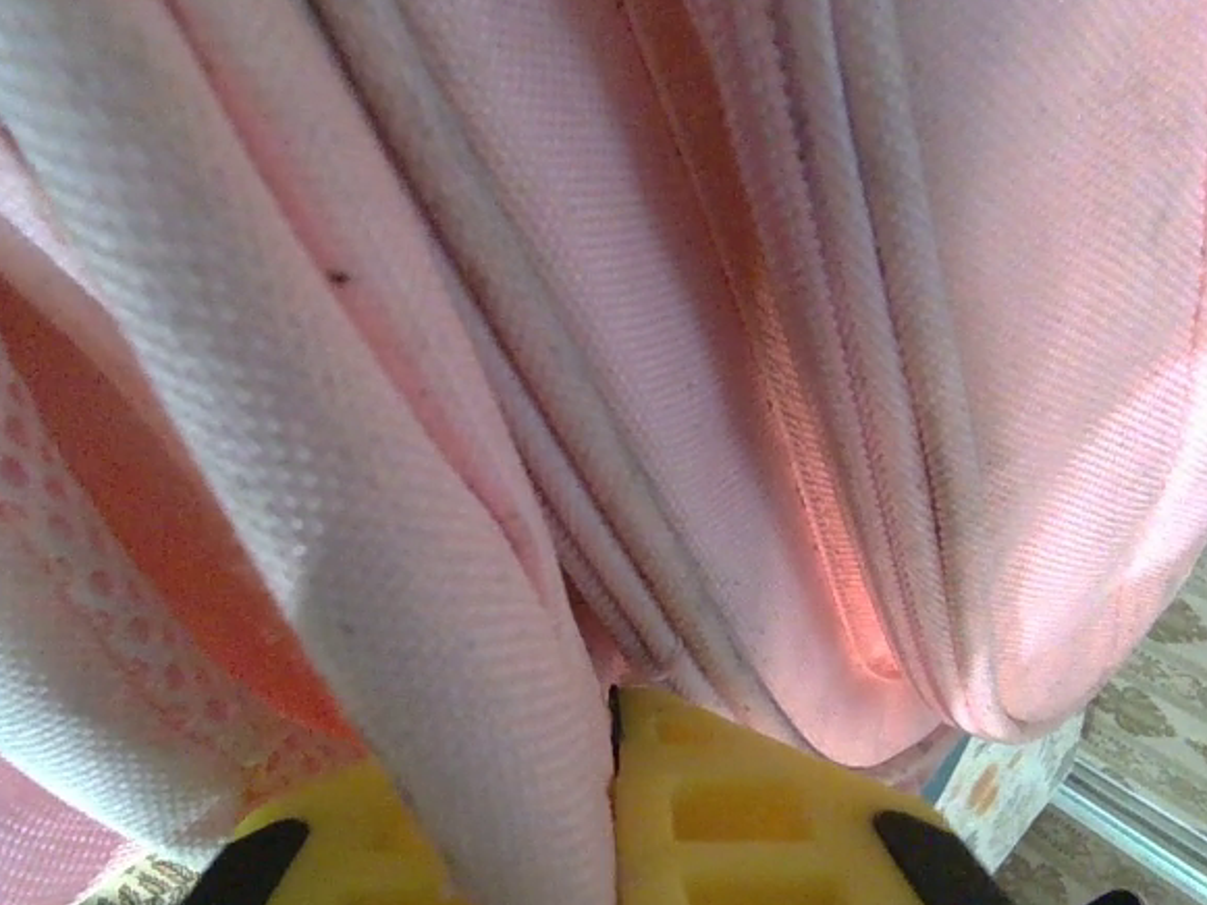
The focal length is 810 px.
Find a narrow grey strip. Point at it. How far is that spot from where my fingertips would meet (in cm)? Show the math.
Where the fingertips would meet: pixel (589, 726), depth ≈ 9.4 cm
Narrow grey strip: pixel (1095, 802), depth ≈ 80.3 cm
Ahead = object depth − fingertip depth = 80.3 − 9.4 = 70.9 cm
Right of the fingertips ≈ 52.2 cm
Down from the fingertips ≈ 33.9 cm
Total distance = √(ahead² + right² + down²) = √(70.9² + 52.2² + 33.9²) = 94.3 cm
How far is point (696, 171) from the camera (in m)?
0.081
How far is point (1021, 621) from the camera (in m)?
0.114
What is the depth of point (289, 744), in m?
0.088
